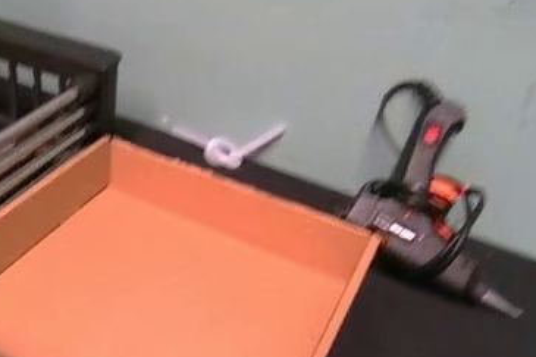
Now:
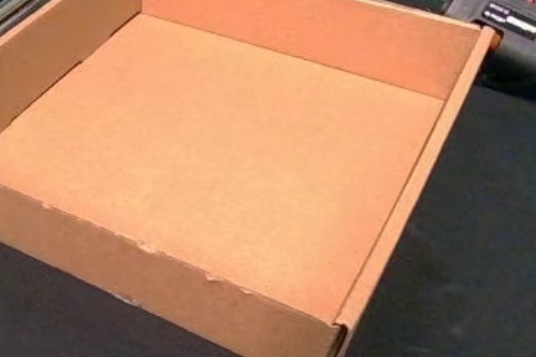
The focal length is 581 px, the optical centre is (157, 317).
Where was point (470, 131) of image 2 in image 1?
[366, 309]
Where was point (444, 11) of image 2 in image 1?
[346, 214]
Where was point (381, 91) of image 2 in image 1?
[298, 271]
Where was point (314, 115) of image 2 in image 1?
[245, 289]
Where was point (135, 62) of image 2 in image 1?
[102, 231]
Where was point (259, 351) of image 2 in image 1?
out of view
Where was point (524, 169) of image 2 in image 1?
[405, 345]
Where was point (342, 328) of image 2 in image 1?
out of view
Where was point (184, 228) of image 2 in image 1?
out of view
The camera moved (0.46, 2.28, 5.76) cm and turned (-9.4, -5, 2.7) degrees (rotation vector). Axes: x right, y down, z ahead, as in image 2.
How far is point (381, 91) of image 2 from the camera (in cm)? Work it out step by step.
Match in image 1: (298, 271)
Lens distortion: small
Corrected for the turn = (298, 271) rotated by (9.4, 5, -2.7) degrees = (353, 162)
Parallax in y = 162 − 91 = 71 px
Pixels from centre = 162 − 317 = -155 px
Depth = (focal length × move down − pixels from centre × move ahead) / parallax = (581 × 2.28 − (-155) × 5.76) / 71 = (1324.68 − (-892.8)) / 71 = 2217.48 / 71 = 31.2 cm
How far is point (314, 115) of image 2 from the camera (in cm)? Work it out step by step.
Match in image 1: (245, 289)
Lens distortion: small
Corrected for the turn = (245, 289) rotated by (9.4, 5, -2.7) degrees = (297, 185)
Parallax in y = 185 − 115 = 70 px
Pixels from centre = 185 − 317 = -132 px
Depth = (focal length × move down − pixels from centre × move ahead) / parallax = (581 × 2.28 − (-132) × 5.76) / 70 = (1324.68 − (-760.32)) / 70 = 2085 / 70 = 29.8 cm
